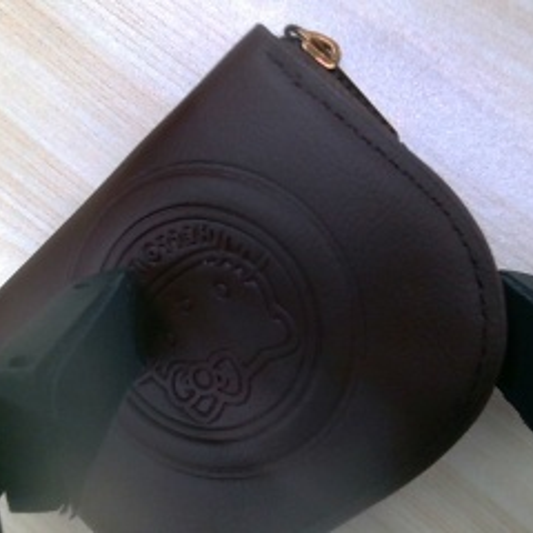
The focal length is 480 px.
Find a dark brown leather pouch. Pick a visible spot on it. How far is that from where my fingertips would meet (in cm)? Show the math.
Where the fingertips would meet: at (305, 303), depth ≈ 11.2 cm
Dark brown leather pouch: at (296, 240), depth ≈ 8.8 cm
Forward = object depth − fingertip depth = 8.8 − 11.2 = -2.4 cm
Right of the fingertips ≈ -0.4 cm
Down from the fingertips ≈ -1.3 cm
Total distance = √(forward² + right² + down²) = √((-2.4)² + (-0.4)² + (-1.3)²) = 2.8 cm
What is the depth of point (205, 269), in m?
0.094
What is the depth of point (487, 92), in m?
0.106
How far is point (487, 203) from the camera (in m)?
0.109
